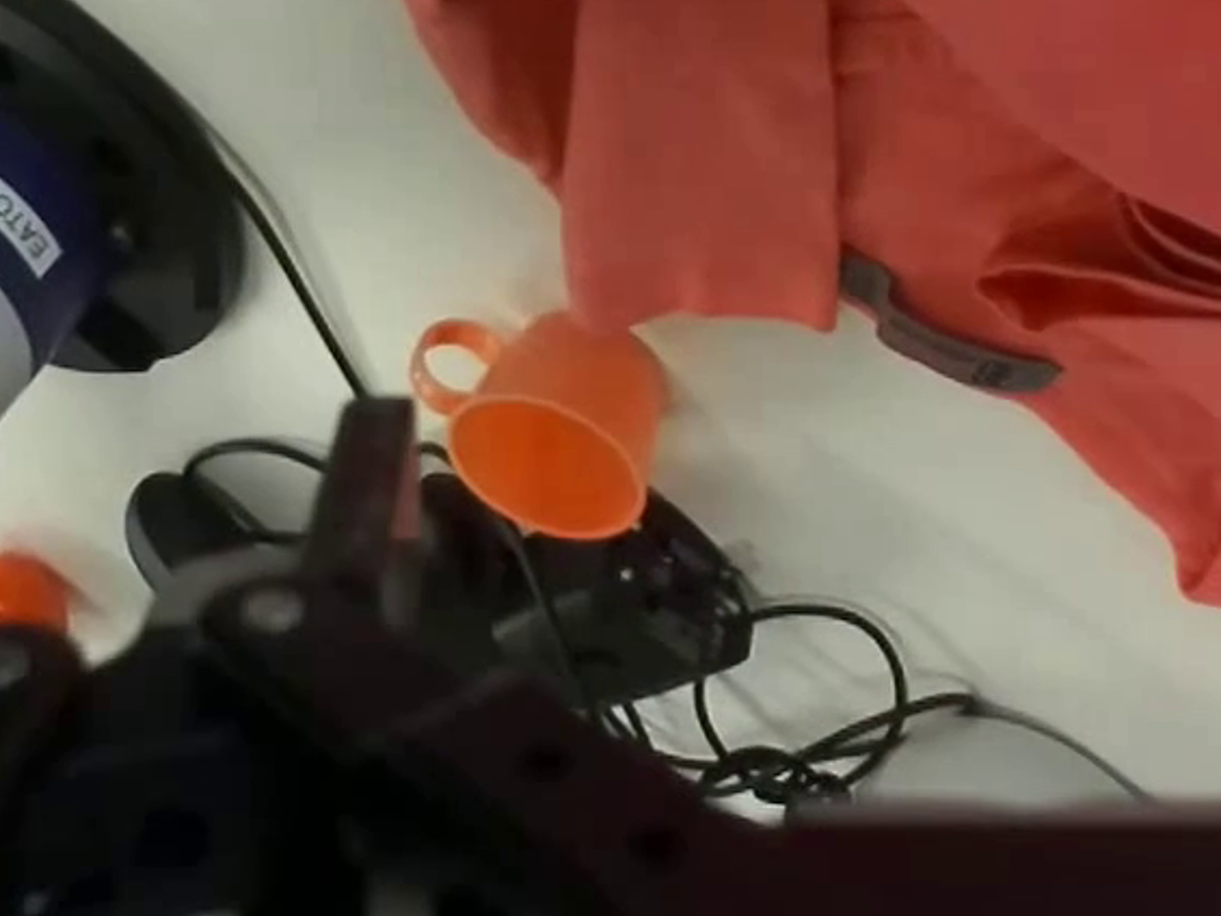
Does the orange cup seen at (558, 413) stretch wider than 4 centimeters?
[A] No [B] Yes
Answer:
B
